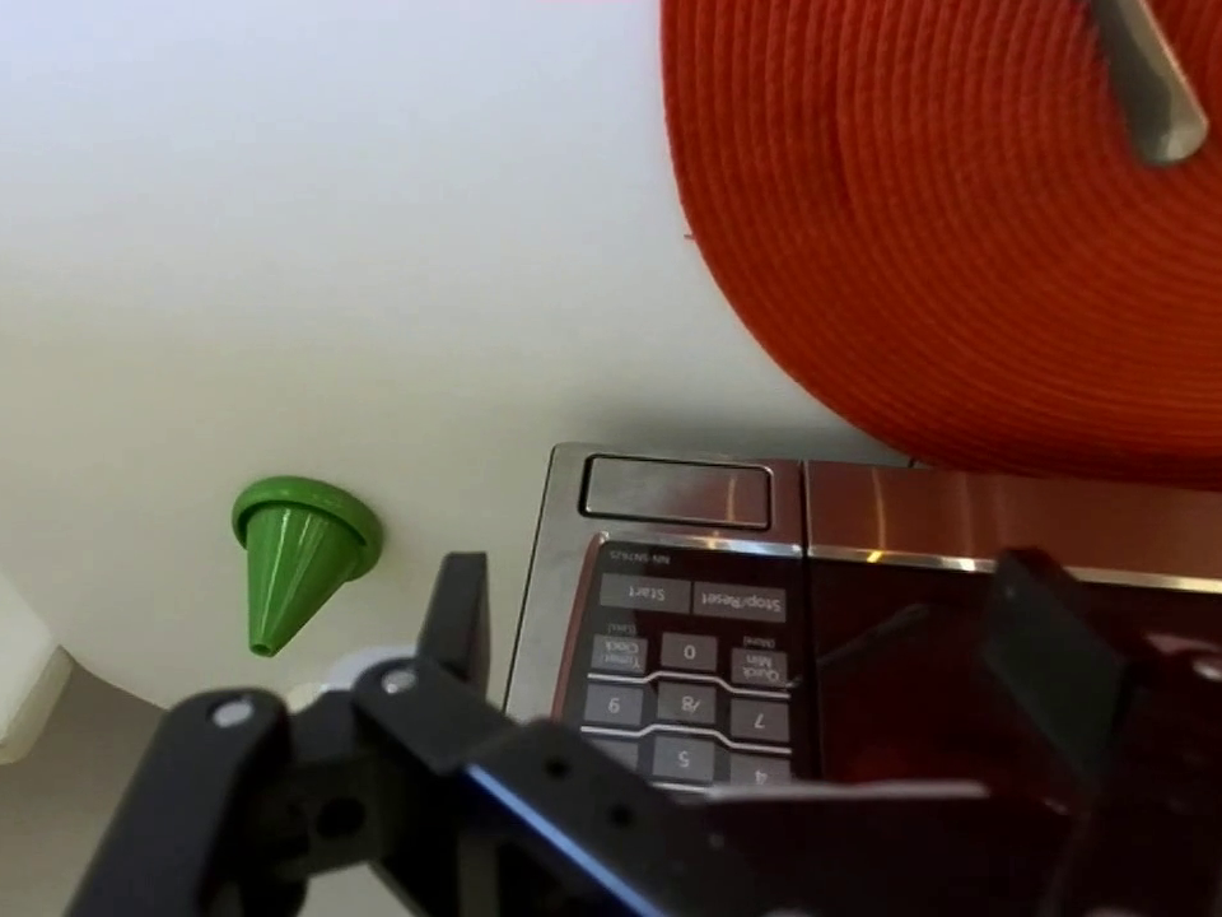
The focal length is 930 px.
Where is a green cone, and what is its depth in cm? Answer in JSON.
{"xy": [303, 526], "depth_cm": 41.1}
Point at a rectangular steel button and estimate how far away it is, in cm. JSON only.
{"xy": [643, 488], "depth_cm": 31.9}
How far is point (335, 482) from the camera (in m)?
0.414
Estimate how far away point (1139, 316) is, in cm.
29.2
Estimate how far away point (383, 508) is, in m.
0.425
